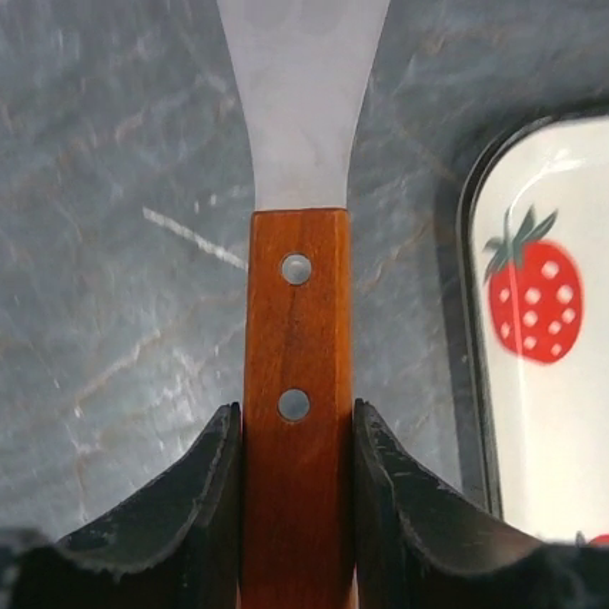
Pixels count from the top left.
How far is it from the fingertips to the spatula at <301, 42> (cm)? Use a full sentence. The gap between the jaw tips and the spatula at <301, 42> is about 8.8 cm.
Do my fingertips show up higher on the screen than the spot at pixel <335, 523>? Yes.
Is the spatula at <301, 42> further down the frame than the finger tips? No.
